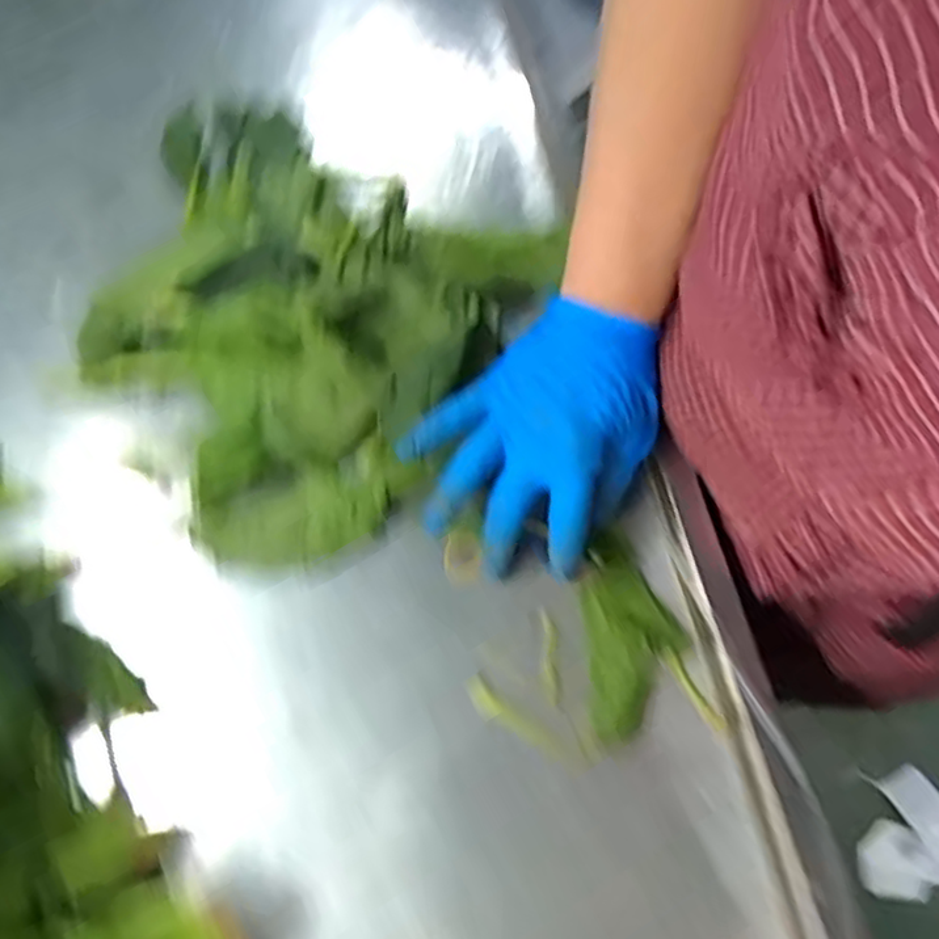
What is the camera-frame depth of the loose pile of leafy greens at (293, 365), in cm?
54.3
